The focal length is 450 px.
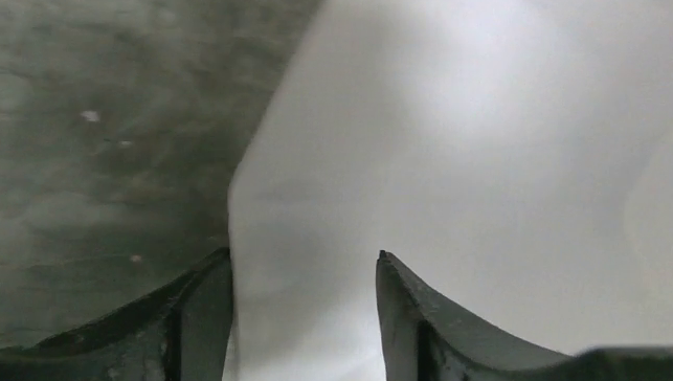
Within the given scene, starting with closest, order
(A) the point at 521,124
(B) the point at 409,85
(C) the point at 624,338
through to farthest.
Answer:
(B) the point at 409,85 → (A) the point at 521,124 → (C) the point at 624,338

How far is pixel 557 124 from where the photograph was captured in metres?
0.194

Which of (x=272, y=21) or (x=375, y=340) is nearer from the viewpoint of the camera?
(x=272, y=21)

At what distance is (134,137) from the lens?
0.407 ft

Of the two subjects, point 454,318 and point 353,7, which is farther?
point 353,7

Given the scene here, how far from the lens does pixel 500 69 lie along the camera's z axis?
7.02 inches

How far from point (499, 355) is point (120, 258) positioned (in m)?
0.111

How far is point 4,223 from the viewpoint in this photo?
11.3cm

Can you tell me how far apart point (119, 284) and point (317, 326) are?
7.7cm

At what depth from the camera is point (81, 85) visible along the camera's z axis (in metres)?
0.113

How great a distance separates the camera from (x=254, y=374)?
0.574ft

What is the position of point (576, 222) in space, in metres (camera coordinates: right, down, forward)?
(0.112, 0.015, 0.213)

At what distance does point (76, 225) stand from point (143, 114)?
36 mm

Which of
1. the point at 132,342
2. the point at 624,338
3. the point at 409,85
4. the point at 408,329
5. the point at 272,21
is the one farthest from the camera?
the point at 624,338

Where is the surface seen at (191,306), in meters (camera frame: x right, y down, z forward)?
(-0.032, 0.026, 0.098)

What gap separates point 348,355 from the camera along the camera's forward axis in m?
0.191

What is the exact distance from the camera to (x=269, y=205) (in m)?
0.154

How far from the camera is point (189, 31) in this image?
123 mm

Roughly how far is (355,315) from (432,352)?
0.111 meters

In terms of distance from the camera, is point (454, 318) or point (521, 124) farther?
point (521, 124)

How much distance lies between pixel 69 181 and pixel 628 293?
0.858 feet

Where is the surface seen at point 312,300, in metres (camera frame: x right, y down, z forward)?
(-0.009, 0.043, 0.174)

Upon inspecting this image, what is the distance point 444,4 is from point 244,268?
0.116 meters
